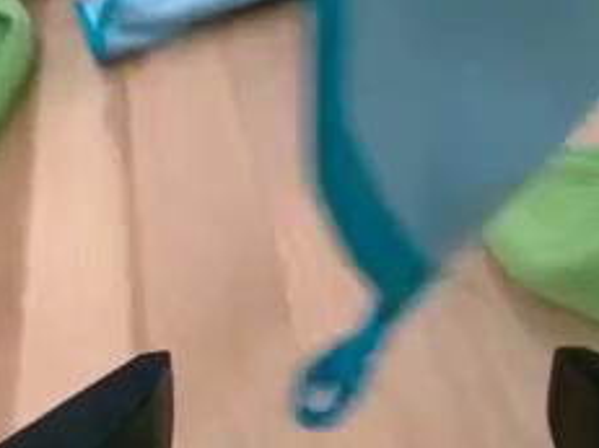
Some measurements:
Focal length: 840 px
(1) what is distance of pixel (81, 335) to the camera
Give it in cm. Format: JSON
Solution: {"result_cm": 27.9}
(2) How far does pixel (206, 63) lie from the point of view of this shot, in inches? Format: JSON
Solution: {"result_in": 14.8}
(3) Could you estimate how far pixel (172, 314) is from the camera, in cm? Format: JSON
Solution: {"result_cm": 27.1}
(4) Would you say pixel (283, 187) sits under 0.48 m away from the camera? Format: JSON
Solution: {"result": true}
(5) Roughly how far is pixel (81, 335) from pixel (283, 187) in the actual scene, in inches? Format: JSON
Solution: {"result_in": 3.4}
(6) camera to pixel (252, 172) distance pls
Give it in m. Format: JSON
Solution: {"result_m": 0.310}
